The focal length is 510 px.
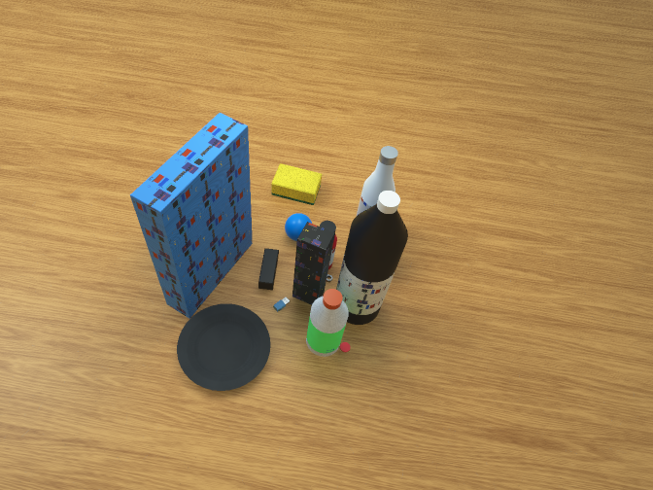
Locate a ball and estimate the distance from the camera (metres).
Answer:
(295,225), 0.997 metres

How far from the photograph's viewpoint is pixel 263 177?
1.129 metres

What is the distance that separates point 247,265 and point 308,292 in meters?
0.148

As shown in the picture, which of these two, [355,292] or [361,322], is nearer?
[355,292]

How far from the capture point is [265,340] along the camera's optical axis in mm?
895

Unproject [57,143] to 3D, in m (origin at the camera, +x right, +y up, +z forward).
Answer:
(-0.617, 0.233, 1.129)

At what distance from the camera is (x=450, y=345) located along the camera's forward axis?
37.07 inches

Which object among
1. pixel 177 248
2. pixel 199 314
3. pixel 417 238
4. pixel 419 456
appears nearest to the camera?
pixel 177 248

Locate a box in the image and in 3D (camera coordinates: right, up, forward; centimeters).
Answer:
(312, 262), at (-2.4, -3.0, 84.5)

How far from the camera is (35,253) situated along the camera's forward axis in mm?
961

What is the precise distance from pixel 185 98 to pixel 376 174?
0.606 metres

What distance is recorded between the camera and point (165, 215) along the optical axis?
2.213 feet

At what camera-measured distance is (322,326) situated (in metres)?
0.811

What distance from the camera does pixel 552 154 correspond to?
1258 mm

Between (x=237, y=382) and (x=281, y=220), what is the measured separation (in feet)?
1.190

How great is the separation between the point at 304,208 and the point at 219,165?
0.366 meters

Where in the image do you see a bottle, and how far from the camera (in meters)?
(326, 323), 0.806 meters

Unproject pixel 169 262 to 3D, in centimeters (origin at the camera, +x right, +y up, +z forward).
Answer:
(-24.3, -2.8, 77.2)

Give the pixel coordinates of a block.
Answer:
(268, 268)

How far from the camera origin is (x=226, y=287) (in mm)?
962

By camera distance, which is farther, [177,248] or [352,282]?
[352,282]
